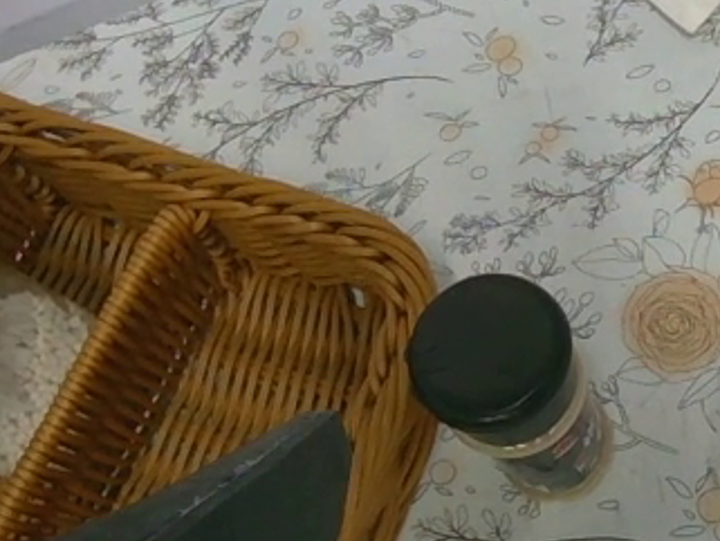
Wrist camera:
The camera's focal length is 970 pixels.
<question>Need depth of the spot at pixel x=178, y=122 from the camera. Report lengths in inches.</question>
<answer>Approximately 17.2 in.</answer>
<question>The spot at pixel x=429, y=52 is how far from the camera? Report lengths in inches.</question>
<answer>It's 16.1 in away.</answer>
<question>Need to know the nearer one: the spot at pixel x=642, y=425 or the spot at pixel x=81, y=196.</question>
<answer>The spot at pixel x=642, y=425, I think.</answer>
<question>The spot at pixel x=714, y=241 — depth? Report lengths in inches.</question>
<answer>Depth: 13.2 in.</answer>
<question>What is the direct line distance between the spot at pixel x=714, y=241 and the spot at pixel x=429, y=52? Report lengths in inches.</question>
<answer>I get 5.7 in.</answer>
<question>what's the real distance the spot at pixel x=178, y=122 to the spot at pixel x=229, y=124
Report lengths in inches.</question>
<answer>Roughly 0.9 in.</answer>
